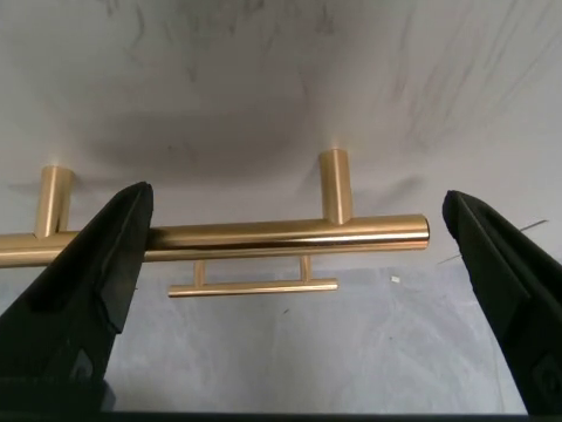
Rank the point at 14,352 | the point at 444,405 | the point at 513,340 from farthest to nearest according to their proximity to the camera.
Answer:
the point at 444,405 → the point at 513,340 → the point at 14,352

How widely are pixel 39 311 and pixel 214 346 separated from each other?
41.7cm

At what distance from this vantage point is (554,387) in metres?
0.075

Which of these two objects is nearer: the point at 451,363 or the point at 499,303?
the point at 499,303

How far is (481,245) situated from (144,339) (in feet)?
1.475

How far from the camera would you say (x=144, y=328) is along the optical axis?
46.5cm

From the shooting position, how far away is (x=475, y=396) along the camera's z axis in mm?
445

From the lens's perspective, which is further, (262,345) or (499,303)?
(262,345)

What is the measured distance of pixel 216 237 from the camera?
123 millimetres

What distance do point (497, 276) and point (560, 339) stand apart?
21 millimetres

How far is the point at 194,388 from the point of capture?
45.8 cm

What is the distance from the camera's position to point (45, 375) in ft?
0.202

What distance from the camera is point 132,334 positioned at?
46.4 cm

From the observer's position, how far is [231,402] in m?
0.457

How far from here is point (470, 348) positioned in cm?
45.4

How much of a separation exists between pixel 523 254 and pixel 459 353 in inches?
16.80

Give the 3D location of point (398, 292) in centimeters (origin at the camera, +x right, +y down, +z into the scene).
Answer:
(14.2, 9.8, 46.6)

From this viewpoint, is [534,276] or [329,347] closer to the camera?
[534,276]

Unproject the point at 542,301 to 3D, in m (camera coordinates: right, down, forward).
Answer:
(0.052, 0.018, 0.077)

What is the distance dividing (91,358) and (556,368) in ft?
0.303

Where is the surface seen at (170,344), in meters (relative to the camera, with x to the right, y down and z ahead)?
(-0.135, 0.162, 0.462)

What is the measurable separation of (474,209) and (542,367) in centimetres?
4.3

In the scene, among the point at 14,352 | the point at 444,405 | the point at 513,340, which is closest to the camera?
the point at 14,352
